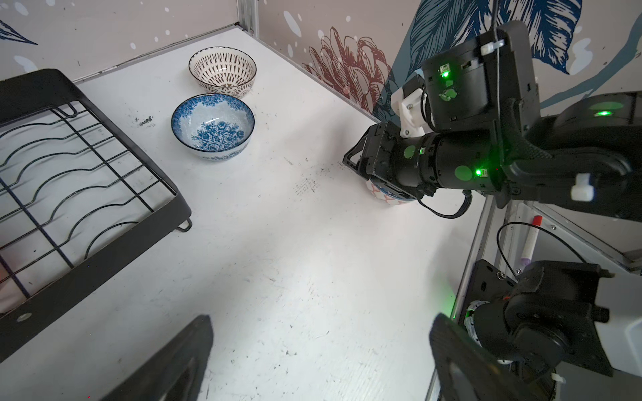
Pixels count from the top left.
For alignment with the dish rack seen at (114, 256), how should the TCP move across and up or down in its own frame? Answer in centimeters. 21.1 cm to the left; 7.1 cm down.
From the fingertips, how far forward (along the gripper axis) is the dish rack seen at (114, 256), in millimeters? 124 mm.
